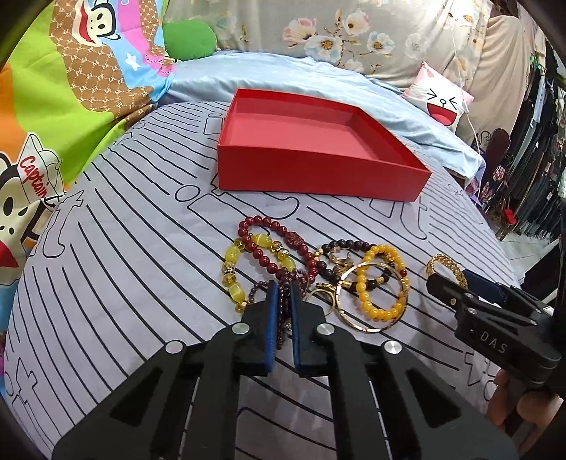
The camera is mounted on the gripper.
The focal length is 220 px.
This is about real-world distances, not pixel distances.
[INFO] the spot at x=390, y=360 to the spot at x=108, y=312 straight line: 16 centimetres
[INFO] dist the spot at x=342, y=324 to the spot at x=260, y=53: 127 centimetres
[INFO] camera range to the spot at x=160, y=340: 11 centimetres
